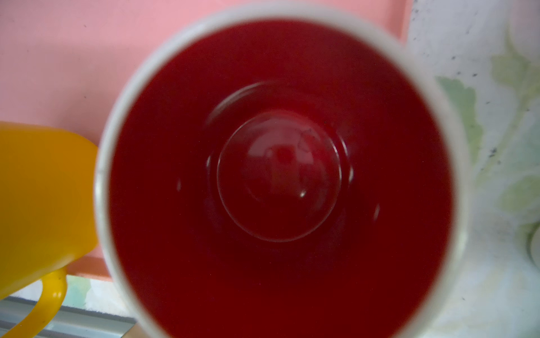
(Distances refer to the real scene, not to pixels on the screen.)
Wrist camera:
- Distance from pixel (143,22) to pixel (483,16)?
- Around 19.8cm
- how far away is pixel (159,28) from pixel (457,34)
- Around 17.6cm
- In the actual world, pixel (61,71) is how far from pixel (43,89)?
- Around 1.8cm
